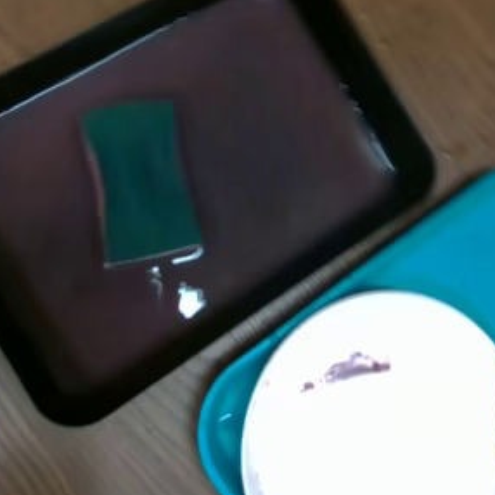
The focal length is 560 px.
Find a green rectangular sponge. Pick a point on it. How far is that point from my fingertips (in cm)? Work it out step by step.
Where the fingertips would meet: at (225, 396), depth ≈ 9.5 cm
Green rectangular sponge: at (142, 180), depth ≈ 34.8 cm
Ahead = object depth − fingertip depth = 34.8 − 9.5 = 25.3 cm
Right of the fingertips ≈ -5.3 cm
Down from the fingertips ≈ -4.4 cm
Straight-line distance = √(ahead² + right² + down²) = √(25.3² + (-5.3)² + (-4.4)²) = 26.2 cm
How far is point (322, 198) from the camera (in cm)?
36.7
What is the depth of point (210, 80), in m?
0.363
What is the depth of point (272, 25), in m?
0.374
